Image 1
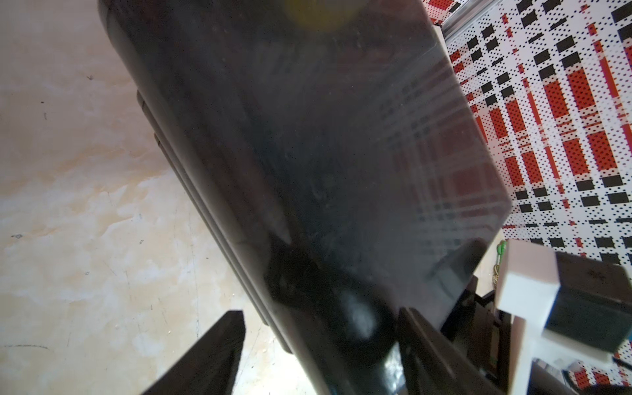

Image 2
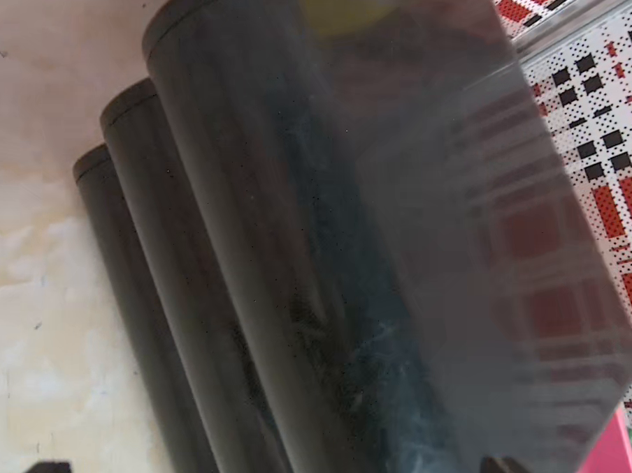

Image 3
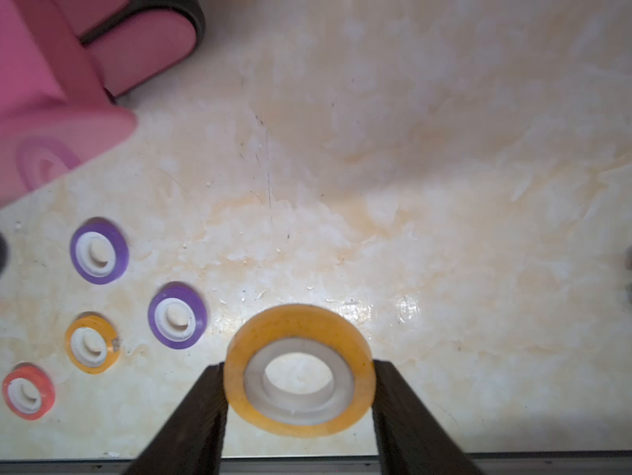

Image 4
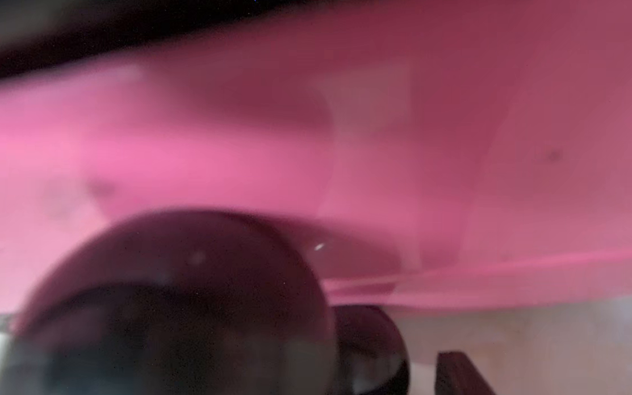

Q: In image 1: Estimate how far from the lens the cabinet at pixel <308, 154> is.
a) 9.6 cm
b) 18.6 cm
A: a
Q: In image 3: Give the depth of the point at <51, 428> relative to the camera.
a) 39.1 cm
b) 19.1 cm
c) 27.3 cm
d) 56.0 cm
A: c
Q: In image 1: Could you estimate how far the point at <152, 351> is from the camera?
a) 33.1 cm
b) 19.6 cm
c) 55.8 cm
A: b
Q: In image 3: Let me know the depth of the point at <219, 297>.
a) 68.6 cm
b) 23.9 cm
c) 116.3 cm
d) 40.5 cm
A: b
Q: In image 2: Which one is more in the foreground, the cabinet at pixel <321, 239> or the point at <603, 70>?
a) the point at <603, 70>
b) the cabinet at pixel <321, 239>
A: b
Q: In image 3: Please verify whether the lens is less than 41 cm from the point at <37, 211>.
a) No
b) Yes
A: b
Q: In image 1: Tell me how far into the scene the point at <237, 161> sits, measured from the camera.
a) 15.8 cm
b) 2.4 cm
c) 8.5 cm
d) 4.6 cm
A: c
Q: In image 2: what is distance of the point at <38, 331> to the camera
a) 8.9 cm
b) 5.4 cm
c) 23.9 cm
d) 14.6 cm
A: c
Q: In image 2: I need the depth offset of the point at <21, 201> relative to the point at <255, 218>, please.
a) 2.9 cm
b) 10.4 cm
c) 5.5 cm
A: b
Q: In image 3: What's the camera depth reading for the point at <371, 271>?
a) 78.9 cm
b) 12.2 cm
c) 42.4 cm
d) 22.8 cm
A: d
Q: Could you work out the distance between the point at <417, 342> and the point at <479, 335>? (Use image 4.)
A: 2.0 cm
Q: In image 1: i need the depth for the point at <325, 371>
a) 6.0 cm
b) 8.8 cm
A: b
